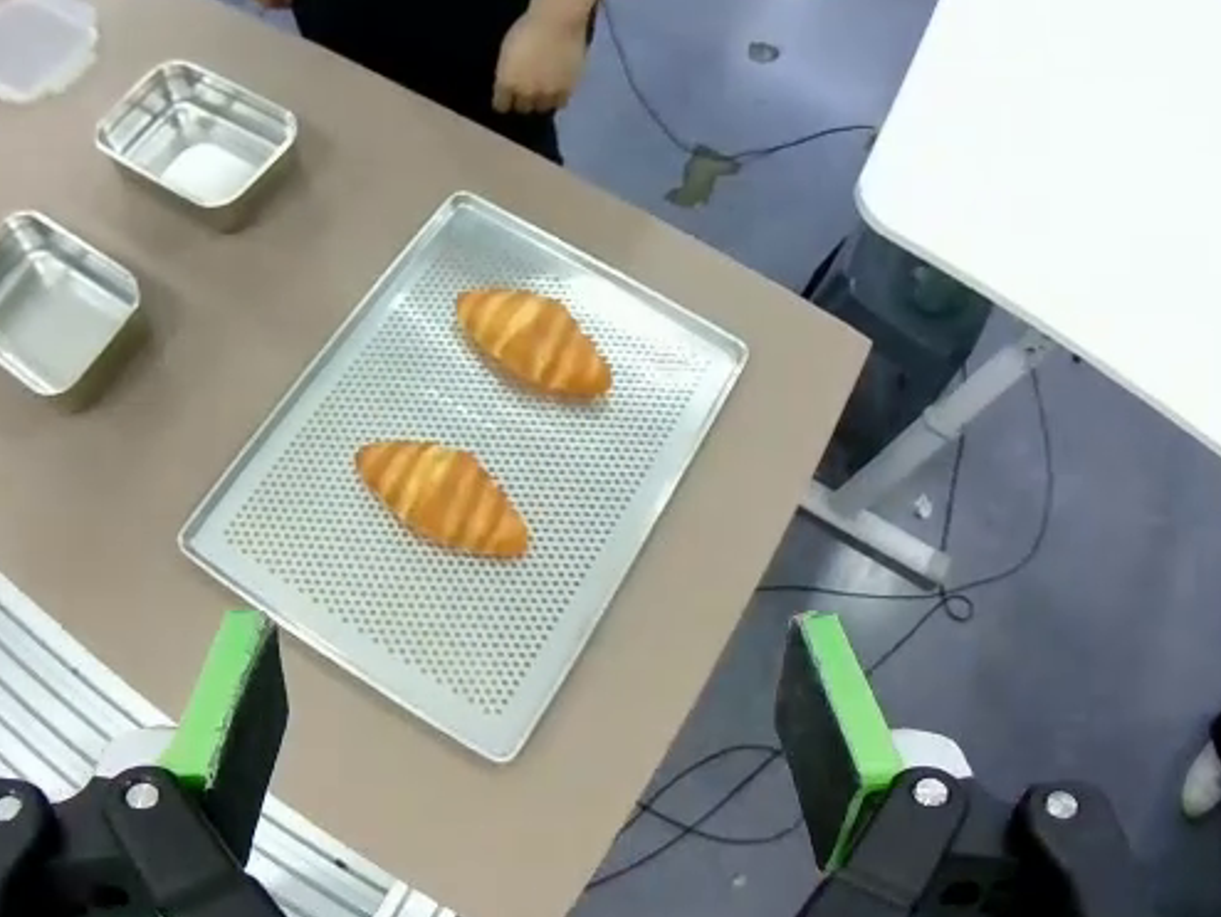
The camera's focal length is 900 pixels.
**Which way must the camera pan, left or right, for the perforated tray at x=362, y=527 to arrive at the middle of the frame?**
Left.

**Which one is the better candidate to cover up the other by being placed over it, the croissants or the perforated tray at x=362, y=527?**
The perforated tray.

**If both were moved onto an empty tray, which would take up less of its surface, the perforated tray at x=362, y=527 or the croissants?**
The croissants.

